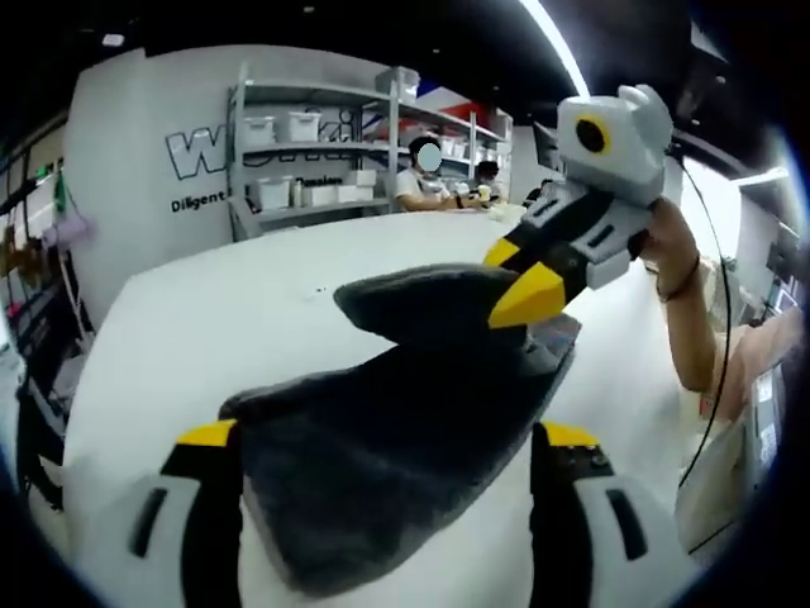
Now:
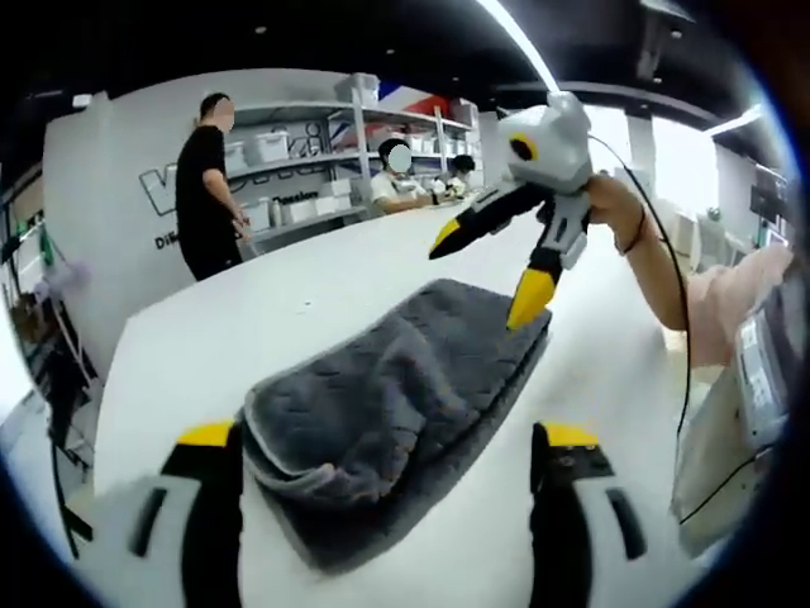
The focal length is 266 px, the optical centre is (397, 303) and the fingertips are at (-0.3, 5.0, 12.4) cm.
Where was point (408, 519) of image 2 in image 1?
[403, 548]
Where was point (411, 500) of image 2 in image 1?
[410, 531]
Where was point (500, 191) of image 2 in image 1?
[559, 203]
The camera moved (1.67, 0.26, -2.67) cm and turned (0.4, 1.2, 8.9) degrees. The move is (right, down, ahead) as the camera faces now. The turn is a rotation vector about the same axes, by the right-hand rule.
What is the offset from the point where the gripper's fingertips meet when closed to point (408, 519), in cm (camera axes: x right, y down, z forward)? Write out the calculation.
In image 1: (403, 548)
Lens distortion: too large to triangulate
Depth by eye: about 13.7 cm
Right of the camera: about 0.7 cm
Down from the camera: about 14.8 cm
From the fingertips = (right, down, depth) - fingertips = (0.7, 14.8, 13.7) - (-0.3, 5.0, 12.4) = (1.0, 9.8, 1.3) cm
Between the fingers? no
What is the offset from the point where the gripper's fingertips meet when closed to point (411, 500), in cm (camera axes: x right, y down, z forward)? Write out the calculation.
In image 1: (410, 531)
Lens distortion: too large to triangulate
Depth by eye: about 14.2 cm
Right of the camera: about 1.0 cm
Down from the camera: about 13.3 cm
From the fingertips = (right, down, depth) - fingertips = (1.0, 13.3, 14.2) - (-0.3, 5.0, 12.4) = (1.3, 8.3, 1.8) cm
Between the fingers? no
